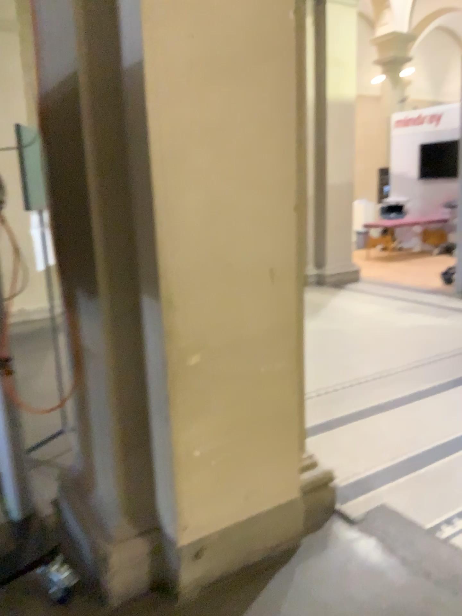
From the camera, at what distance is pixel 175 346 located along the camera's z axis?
1.77 m

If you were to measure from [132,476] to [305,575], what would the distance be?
770 millimetres

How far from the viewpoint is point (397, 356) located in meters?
4.48

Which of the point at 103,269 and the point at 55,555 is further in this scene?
the point at 55,555

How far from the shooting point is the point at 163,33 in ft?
5.10

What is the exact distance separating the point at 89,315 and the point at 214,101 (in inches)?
36.3

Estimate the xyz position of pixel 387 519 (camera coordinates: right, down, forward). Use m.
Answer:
(0.69, 0.96, 2.29)

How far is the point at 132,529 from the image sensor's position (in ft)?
6.55

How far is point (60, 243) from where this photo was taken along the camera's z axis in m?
2.14

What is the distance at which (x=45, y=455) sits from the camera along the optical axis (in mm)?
2406

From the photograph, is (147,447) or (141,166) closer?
(141,166)

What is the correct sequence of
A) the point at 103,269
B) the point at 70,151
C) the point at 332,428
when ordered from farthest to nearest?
1. the point at 332,428
2. the point at 70,151
3. the point at 103,269

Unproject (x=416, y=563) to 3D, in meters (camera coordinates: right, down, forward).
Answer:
(0.73, 1.02, 2.03)

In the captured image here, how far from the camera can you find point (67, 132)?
1.90 metres

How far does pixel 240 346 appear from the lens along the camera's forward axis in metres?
1.90

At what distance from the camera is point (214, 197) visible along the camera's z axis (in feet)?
5.74

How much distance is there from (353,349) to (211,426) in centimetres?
306

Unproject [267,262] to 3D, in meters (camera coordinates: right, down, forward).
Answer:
(0.14, -0.14, 1.90)

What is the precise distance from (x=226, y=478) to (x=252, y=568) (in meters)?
0.41

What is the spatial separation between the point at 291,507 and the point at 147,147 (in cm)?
152

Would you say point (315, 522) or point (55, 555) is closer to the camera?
point (55, 555)

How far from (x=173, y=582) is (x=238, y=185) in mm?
1460

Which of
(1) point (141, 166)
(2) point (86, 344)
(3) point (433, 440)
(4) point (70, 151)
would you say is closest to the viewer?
(1) point (141, 166)
